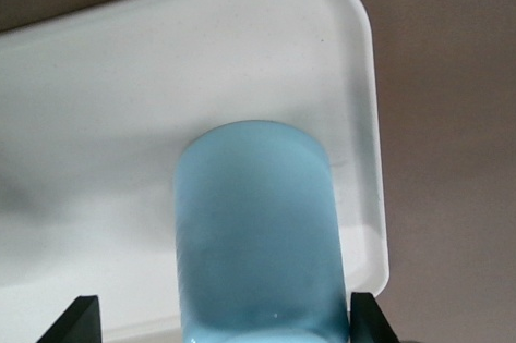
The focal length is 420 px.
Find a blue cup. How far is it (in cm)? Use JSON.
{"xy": [262, 286], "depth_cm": 13.0}
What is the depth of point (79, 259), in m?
0.23
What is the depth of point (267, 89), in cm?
17.3
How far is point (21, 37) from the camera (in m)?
0.15
